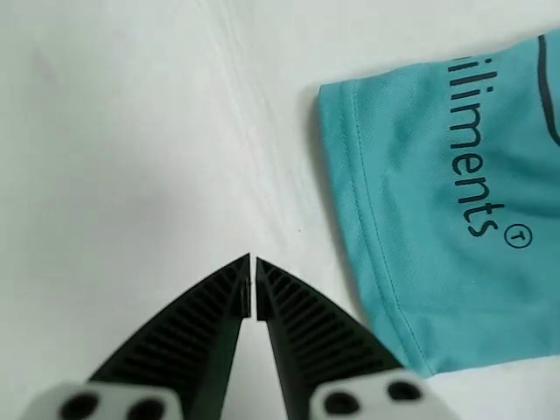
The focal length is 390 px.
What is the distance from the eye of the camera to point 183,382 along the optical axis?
0.081m

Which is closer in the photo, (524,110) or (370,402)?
(370,402)

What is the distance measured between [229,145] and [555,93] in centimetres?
15.5

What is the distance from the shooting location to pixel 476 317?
199 millimetres

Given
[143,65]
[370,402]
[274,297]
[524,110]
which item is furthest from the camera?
[143,65]

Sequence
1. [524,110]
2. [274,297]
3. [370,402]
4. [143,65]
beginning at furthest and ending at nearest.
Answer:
[143,65]
[524,110]
[274,297]
[370,402]

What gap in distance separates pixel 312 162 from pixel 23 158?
0.593 ft

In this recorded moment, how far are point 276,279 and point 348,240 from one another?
3.40 inches

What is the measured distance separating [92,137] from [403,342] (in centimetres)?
21.1

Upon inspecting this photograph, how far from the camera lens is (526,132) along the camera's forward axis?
17.7cm

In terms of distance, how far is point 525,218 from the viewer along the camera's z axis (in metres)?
0.188

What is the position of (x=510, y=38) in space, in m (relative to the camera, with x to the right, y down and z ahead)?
(0.109, -0.081, 0.186)

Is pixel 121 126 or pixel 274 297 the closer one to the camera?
pixel 274 297

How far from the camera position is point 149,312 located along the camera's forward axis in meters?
0.246

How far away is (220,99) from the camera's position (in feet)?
0.716

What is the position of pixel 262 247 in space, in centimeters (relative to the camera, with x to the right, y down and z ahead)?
(-1.0, 2.1, 22.4)

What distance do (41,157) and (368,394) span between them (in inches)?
9.62

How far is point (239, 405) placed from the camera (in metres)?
0.240

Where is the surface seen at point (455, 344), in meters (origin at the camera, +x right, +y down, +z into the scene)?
(0.089, 0.068, 0.201)

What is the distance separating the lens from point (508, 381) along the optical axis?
0.681 ft

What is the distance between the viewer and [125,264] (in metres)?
0.245

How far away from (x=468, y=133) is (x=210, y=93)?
0.438ft

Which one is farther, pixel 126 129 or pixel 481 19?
pixel 126 129
